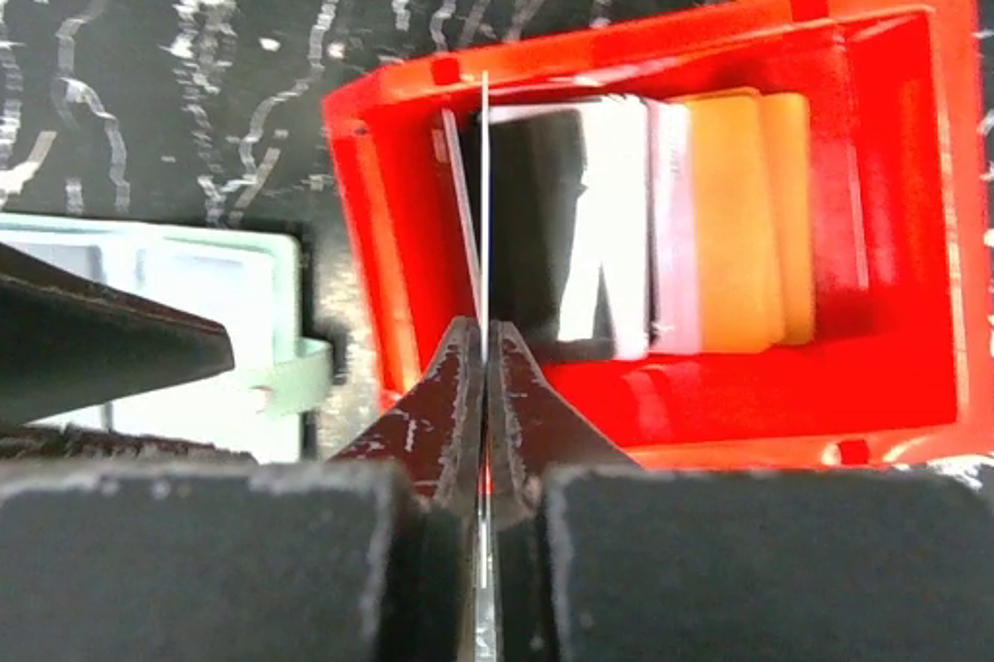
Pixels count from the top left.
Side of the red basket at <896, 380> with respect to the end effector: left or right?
right
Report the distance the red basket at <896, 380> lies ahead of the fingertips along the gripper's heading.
2.8 cm
